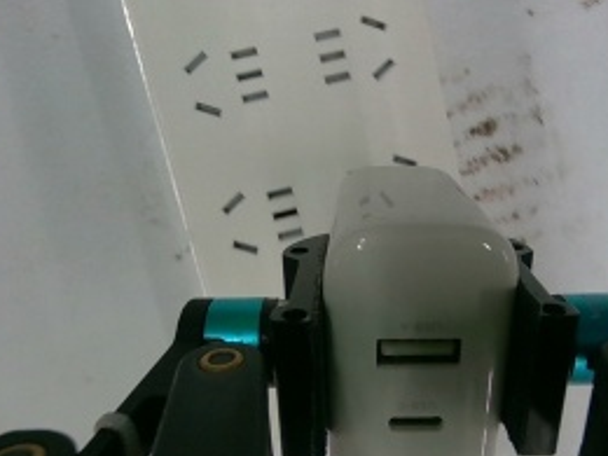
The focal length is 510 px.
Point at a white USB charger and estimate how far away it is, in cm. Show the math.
Location: (419, 337)
Opposite edges: (330, 330), (506, 330)
Size in the image = 506 - 330 = 176 px
Real size: about 3.1 cm
Distance from the camera = focal length * real size / size in the image = 510 * 3.1 / 176 = 9.0 cm
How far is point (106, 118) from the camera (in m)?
0.173
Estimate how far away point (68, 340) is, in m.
0.180
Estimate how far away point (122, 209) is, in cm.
17.7
